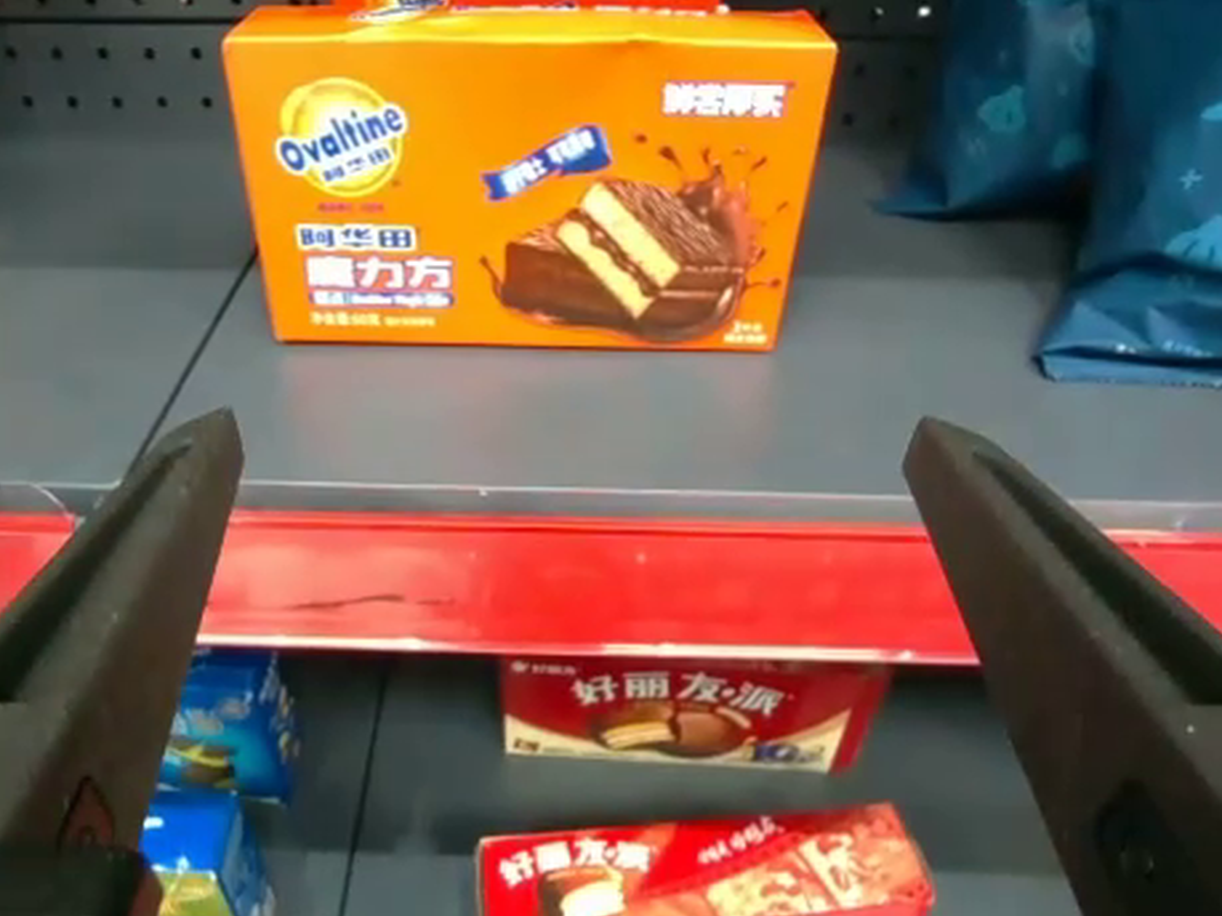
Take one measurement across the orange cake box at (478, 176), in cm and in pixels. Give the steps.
Actual span ~ 18.4 cm
Edges: (246, 172), (808, 182)
Apparent span = sqrt((808 - 246)**2 + (182 - 172)**2) = 562 px
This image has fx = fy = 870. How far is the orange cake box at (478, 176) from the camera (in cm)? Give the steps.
Distance from the camera = focal length * actual span / apparent span = 870 * 18.4 / 562 = 28.5 cm
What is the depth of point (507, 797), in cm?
62.8
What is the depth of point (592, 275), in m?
0.300
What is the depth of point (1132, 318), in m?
0.297
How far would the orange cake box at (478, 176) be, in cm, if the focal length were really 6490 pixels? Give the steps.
Distance from the camera = focal length * actual span / apparent span = 6490 * 18.4 / 562 = 212.5 cm
